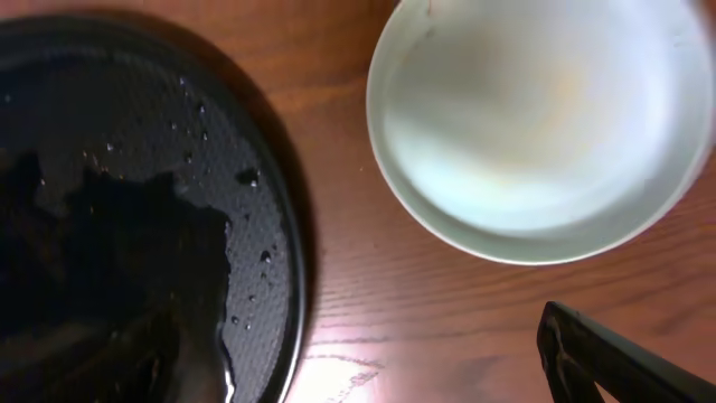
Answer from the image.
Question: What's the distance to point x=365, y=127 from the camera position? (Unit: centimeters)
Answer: About 23.8 cm.

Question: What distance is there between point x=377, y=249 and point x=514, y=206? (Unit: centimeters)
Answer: About 9.0 cm.

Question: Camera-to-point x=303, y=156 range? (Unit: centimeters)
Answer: About 24.4 cm.

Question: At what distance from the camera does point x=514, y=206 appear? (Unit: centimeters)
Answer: About 22.6 cm.

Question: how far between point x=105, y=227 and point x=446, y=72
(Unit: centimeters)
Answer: About 25.9 cm.

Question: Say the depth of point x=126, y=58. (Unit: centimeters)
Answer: About 25.2 cm.

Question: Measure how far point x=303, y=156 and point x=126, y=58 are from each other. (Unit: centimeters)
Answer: About 14.4 cm.

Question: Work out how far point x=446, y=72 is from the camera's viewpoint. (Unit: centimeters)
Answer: About 22.7 cm.

